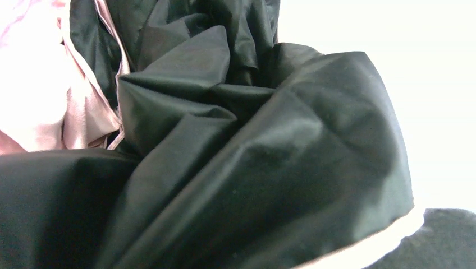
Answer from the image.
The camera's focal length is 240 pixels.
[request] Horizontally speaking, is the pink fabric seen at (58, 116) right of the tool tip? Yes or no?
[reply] no
